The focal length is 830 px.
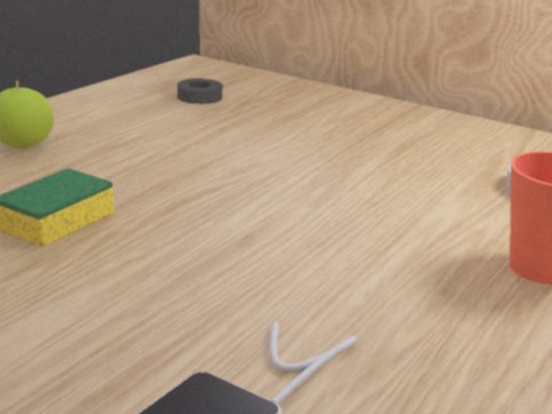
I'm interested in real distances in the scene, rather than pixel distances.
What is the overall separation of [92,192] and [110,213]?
3.8cm

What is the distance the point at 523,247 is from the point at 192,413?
1.136 ft

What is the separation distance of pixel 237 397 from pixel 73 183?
1.130 feet

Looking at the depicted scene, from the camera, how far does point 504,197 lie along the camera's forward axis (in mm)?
918

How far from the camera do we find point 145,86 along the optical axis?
49.04 inches

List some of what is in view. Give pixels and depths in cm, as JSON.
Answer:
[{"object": "sponge", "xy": [53, 206], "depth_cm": 78.2}]

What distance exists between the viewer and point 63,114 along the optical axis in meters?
1.120

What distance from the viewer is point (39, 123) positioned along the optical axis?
0.979 m

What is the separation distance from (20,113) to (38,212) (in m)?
0.237

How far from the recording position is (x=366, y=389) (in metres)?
0.597

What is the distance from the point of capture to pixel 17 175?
93.1 cm

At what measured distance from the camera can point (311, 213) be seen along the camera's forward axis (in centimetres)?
86.5

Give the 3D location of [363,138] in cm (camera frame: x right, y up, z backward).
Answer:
(11.5, 9.0, -107.8)

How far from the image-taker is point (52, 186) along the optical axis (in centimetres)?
82.2

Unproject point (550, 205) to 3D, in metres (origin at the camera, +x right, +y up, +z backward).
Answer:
(0.237, 0.001, -0.699)
